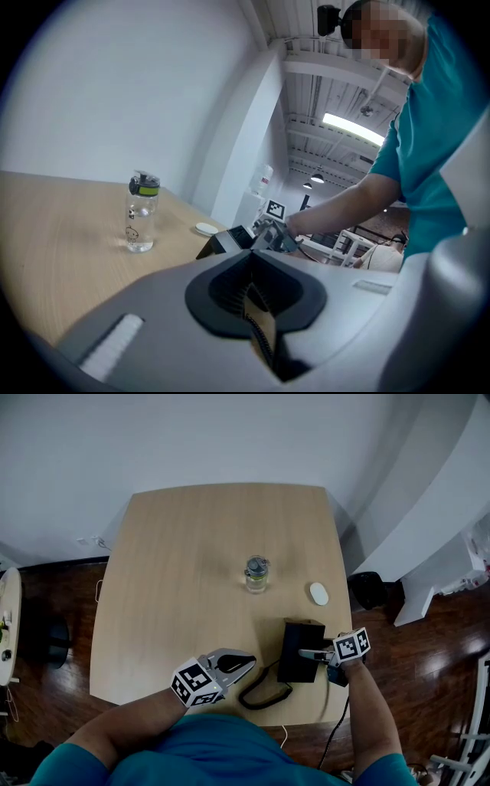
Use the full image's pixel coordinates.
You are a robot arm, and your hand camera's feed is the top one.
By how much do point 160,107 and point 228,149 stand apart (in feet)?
1.740

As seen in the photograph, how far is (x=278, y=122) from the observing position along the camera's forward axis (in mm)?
2083

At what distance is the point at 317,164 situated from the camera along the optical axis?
3679 mm

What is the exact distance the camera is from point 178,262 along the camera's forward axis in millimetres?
206

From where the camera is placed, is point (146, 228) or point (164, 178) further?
point (164, 178)

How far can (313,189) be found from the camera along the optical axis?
4101 mm

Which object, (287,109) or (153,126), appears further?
(287,109)

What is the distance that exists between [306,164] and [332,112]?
2564 millimetres

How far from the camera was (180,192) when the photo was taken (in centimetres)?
82.0

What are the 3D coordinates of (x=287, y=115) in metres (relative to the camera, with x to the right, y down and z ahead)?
(0.895, -1.767, 2.161)

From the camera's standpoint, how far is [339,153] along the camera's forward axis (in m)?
2.793

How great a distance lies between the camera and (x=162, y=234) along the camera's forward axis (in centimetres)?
26.3

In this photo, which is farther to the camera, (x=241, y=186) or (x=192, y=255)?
(x=241, y=186)

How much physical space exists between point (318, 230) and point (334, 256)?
103.05 inches

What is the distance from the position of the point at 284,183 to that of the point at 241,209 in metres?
3.368

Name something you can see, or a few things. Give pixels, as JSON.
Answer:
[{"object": "cord", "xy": [260, 329]}]

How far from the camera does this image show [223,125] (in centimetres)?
85.9

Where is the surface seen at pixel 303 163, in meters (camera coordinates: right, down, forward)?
(2.123, -1.219, 4.040)
